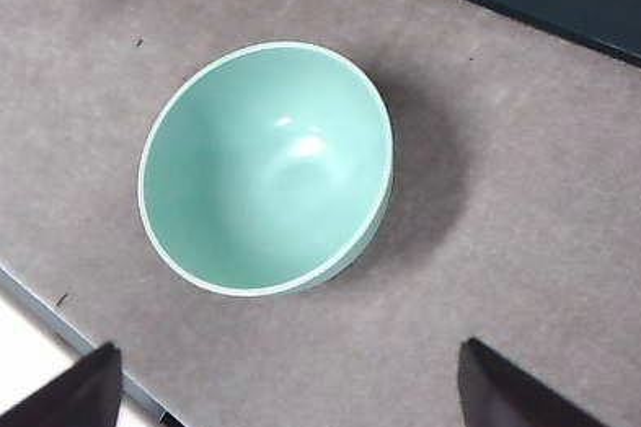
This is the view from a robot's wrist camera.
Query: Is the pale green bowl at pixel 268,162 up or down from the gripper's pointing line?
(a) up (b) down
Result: b
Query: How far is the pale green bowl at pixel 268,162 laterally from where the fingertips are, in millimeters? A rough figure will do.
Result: 10 millimetres left
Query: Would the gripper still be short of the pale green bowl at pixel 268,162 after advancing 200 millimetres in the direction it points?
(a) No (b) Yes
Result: b
